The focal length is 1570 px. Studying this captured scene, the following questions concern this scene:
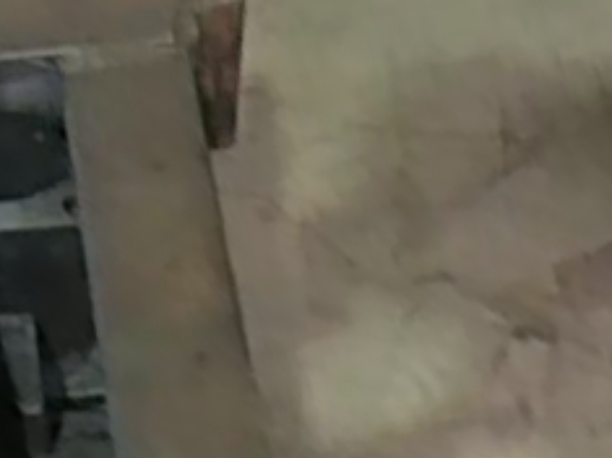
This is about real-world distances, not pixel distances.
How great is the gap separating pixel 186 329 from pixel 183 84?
109 mm

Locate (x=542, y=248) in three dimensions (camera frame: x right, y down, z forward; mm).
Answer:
(201, 17, 1351)

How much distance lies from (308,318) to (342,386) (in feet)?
0.23

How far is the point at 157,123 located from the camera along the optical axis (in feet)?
1.90

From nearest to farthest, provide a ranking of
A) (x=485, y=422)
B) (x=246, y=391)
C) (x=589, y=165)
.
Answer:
1. (x=246, y=391)
2. (x=485, y=422)
3. (x=589, y=165)

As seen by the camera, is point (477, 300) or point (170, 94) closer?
point (170, 94)

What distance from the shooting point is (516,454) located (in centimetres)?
125.5

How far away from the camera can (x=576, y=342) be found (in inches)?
51.07

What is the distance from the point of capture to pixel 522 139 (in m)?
1.43

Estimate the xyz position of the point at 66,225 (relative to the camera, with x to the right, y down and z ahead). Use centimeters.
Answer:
(-8.9, -0.2, 58.1)

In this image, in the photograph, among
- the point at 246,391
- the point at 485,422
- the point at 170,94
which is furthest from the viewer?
the point at 485,422

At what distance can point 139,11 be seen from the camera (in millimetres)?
609

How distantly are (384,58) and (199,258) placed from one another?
95.2 centimetres

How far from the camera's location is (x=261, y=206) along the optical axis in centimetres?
140.2

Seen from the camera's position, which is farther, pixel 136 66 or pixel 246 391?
pixel 136 66

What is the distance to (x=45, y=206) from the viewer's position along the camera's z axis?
58.2cm

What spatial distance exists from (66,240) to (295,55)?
91.4 centimetres

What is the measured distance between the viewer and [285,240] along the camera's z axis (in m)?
1.38

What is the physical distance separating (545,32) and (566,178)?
0.560 feet

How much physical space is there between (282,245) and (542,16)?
35.2 centimetres

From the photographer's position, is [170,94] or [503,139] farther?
[503,139]

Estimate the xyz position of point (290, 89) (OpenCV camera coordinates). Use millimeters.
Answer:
(-15, -130, 1470)

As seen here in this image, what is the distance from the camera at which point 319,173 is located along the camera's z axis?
142.2cm
